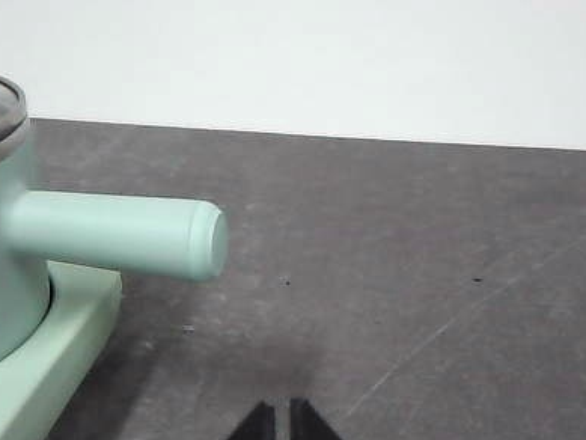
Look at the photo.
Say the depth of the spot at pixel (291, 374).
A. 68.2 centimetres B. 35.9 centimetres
B.
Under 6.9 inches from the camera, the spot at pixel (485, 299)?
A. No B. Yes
A.
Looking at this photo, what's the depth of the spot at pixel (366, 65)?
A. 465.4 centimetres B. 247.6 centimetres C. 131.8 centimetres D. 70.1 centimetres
D.
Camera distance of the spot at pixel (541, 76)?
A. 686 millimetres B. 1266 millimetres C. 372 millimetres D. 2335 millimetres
A.
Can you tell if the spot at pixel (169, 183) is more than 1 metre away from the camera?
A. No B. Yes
A.
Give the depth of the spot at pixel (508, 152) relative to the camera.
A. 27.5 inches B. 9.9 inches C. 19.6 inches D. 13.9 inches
A.
